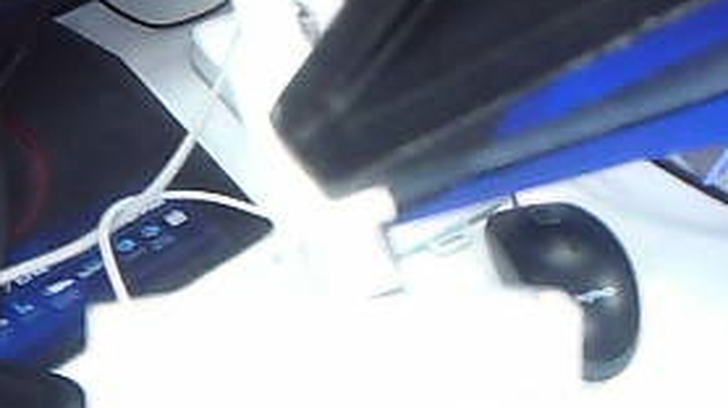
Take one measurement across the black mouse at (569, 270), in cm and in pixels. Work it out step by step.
Actual span ≈ 9.3 cm
Edge pixels: (518, 208), (635, 349)
Span in pixels = sqrt((635 - 518)^2 + (349 - 208)^2) = 183 px
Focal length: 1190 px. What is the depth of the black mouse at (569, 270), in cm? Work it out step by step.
Depth = focal length * actual span / span in pixels = 1190 * 9.3 / 183 = 60.5 cm
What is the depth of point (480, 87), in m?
0.097
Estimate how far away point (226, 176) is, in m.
0.600
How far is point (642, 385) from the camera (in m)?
0.567
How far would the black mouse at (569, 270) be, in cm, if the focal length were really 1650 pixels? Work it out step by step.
Depth = focal length * actual span / span in pixels = 1650 * 9.3 / 183 = 83.9 cm
